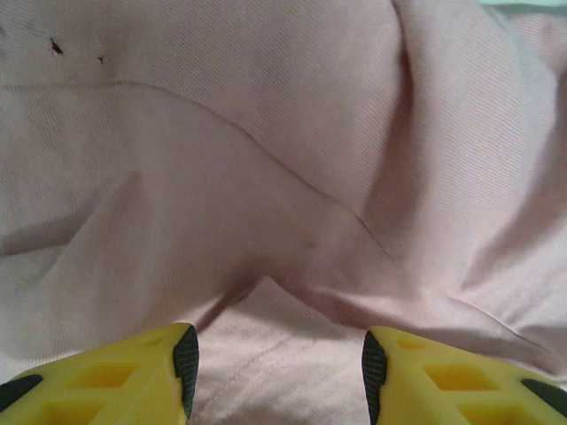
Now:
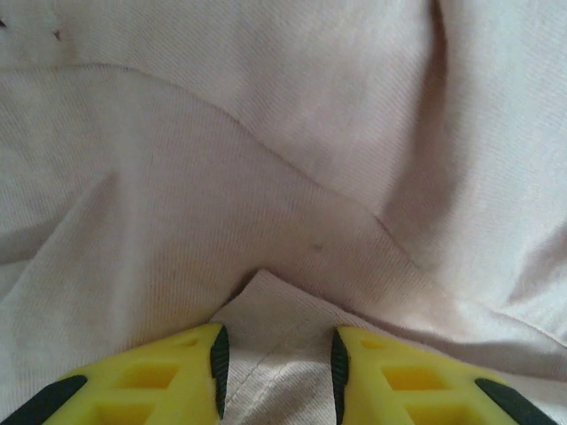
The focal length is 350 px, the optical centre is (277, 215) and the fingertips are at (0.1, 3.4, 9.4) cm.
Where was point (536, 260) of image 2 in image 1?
[483, 254]
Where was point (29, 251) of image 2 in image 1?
[59, 238]
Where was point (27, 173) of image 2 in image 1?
[62, 171]
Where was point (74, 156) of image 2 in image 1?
[105, 158]
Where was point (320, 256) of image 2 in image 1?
[312, 248]
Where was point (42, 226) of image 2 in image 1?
[71, 217]
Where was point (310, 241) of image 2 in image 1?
[305, 236]
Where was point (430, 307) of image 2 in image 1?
[399, 293]
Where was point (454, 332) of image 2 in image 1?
[419, 316]
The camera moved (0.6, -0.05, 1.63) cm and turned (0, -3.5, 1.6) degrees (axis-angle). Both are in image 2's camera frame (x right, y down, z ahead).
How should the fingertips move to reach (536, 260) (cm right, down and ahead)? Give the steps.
Match in image 1: (483, 254)
Lens distortion: small
Without the rotation = (483, 254) rotated by (0, 3.5, -1.6) degrees = (514, 249)
Disparity in x = 514 - 536 = -22 px
Pixels from centre = 514 - 277 = 237 px
Depth = (focal length * move right - pixels from centre * move ahead) / disparity = (350 * 0.6 - 237 * 1.63) / (-22) = (210 - 386.31) / (-22) = -176.31 / (-22) = 8.0 cm
Right of the camera = (x - centre x) * depth / focal length = (536 - 277) * 8.0 / 350 = 5.9 cm
Down from the camera = (y - centre y) * depth / focal length = (260 - 215) * 8.0 / 350 = 1.0 cm
From the fingertips = (right, down, depth) - fingertips = (5.9, 1.0, 8.0) - (0.1, 3.4, 9.4) = (5.8, -2.4, -1.4) cm
Is that point where the fingertips would close? no
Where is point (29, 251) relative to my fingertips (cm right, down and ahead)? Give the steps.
Match in image 1: (59, 238)
Lens distortion: small
Without the rotation = (59, 238) rotated by (0, 3.5, -1.6) degrees = (88, 243)
Disparity in x = 88 - 29 = 59 px
Pixels from centre = 88 - 277 = -189 px
Depth = (focal length * move right - pixels from centre * move ahead) / disparity = (350 * 0.6 - (-189) * 1.63) / 59 = (210 - (-308.07)) / 59 = 518.07 / 59 = 8.8 cm
Right of the camera = (x - centre x) * depth / focal length = (29 - 277) * 8.8 / 350 = -6.2 cm
Down from the camera = (y - centre y) * depth / focal length = (251 - 215) * 8.8 / 350 = 0.9 cm
From the fingertips = (right, down, depth) - fingertips = (-6.2, 0.9, 8.8) - (0.1, 3.4, 9.4) = (-6.3, -2.5, -0.6) cm
Is that point where the fingertips would close? no
